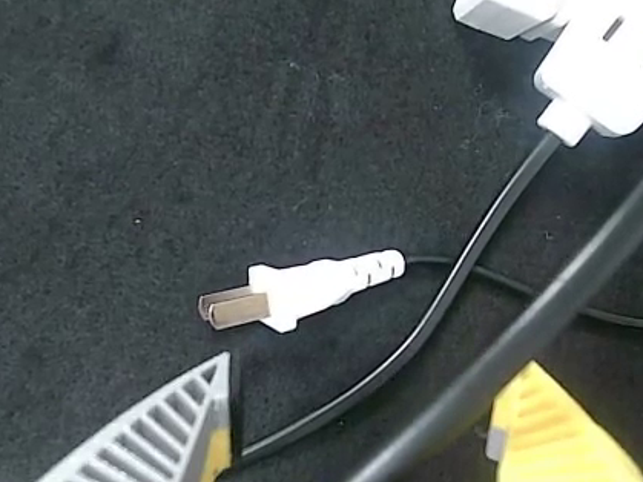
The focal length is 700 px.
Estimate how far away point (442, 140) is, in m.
0.195
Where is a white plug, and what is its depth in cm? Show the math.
Location: (278, 298)
Edges: (198, 306), (367, 288)
Span in the image = sqrt((367 - 198)**2 + (306 - 288)**2) = 170 px
Real span ~ 4.4 cm
Depth = focal length * real span / span in the image = 700 * 4.4 / 170 = 18.1 cm
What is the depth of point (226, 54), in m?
0.198
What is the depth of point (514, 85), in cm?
19.9
